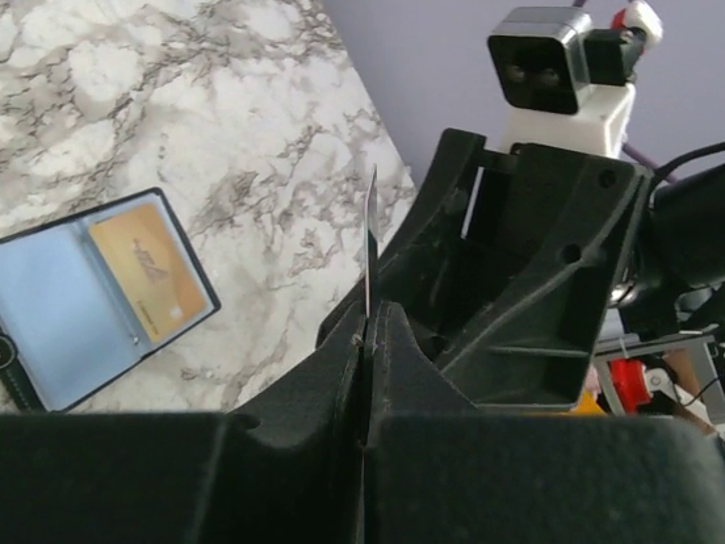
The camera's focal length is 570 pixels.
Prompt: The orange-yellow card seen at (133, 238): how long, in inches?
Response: 3.4 inches

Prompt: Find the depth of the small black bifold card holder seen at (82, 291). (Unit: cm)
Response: 34.1 centimeters

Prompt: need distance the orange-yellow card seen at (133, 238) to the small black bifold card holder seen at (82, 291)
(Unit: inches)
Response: 2.1 inches

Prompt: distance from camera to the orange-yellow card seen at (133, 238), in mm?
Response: 381 millimeters

